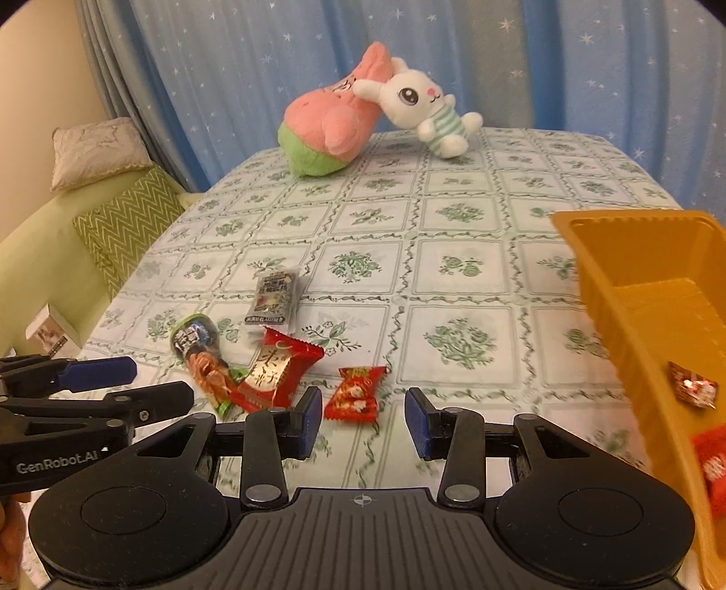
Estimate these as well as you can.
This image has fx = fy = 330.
What's the z-distance of the green zigzag cushion at (123, 223) from the camera? Answer in cm. Roughly is fine.
Answer:
92 cm
How far is it from the green zigzag cushion at (123, 223) over to the point at (276, 358)? Answer in cm. Roughly is fine.
Answer:
108 cm
Estimate how far from the lens the long green-edged packet at (207, 359) is. Answer in cm. Roughly is fine.
Answer:
24 cm
I'd like the distance from the camera to the silver packet at (275, 297). Answer in cm. Roughly is fine.
Answer:
28 cm
Give me the direct distance from the white rabbit plush at (422, 105) to the silver packet at (275, 297). Answer in cm. Roughly is fine.
Answer:
35 cm
which one closer to camera, the point at (517, 366) or the pink-and-green plush at (331, 127)?
Answer:
the point at (517, 366)
If you stretched a string from the pink-and-green plush at (331, 127) straight to the orange tray at (635, 291), how long would it be? Answer in cm. Roughly is fine.
Answer:
39 cm
At what distance from the camera does the small red candy packet at (356, 395) appear? Answer in cm. Roughly is fine.
Answer:
20 cm
